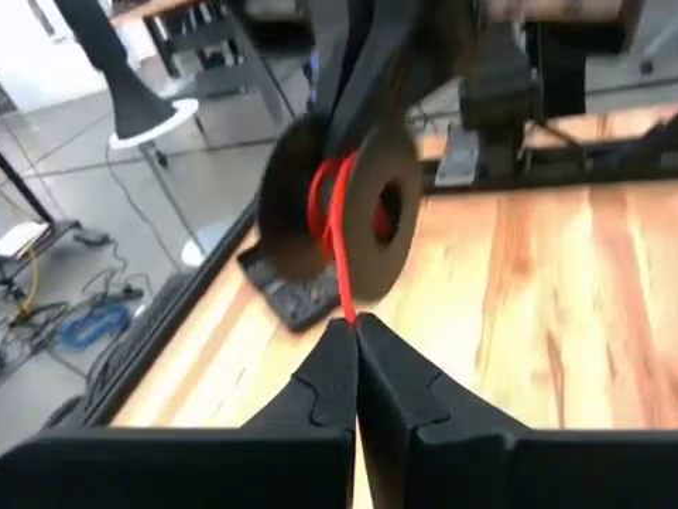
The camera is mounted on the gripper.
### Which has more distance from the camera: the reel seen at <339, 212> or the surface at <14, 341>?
surface at <14, 341>

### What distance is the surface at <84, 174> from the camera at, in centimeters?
370.7

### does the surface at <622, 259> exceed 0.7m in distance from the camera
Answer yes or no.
No.

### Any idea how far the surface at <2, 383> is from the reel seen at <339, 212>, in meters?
2.287

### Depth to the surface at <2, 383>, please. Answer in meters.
1.847

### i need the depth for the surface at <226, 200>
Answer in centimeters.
254.4

